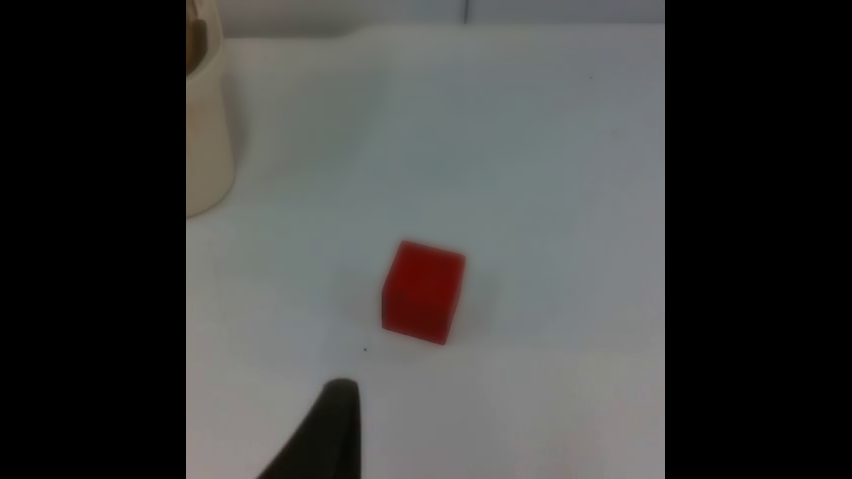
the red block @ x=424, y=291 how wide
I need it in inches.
~2.0 inches

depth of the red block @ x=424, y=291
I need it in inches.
~16.1 inches

